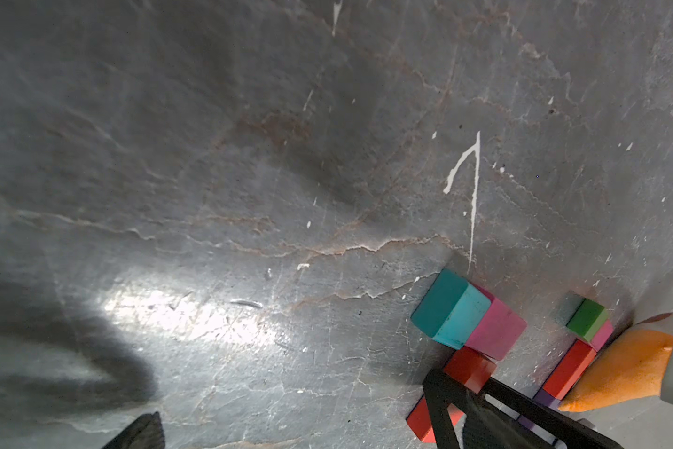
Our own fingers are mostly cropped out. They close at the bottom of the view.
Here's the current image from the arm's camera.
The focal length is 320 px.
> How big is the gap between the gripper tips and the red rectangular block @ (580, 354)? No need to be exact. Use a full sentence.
The red rectangular block @ (580, 354) is located 0.35 meters from the end effector's fingertips.
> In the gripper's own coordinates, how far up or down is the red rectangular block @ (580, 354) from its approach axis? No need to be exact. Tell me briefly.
Move the gripper 0.14 meters down.
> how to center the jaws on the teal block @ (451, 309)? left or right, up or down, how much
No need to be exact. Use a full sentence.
Lining up the fingers on the teal block @ (451, 309) means moving them 0.06 meters right and 0.00 meters up.
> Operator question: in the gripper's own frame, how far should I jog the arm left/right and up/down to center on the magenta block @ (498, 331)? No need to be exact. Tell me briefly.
Shift 0.10 meters right and 0.03 meters down.
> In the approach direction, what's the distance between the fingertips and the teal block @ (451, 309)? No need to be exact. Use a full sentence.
The forward distance from the fingertips along the tool axis to the teal block @ (451, 309) is 0.05 meters.
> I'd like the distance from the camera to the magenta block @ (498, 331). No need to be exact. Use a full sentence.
Along the camera's viewing axis, the magenta block @ (498, 331) is 0.18 meters out.
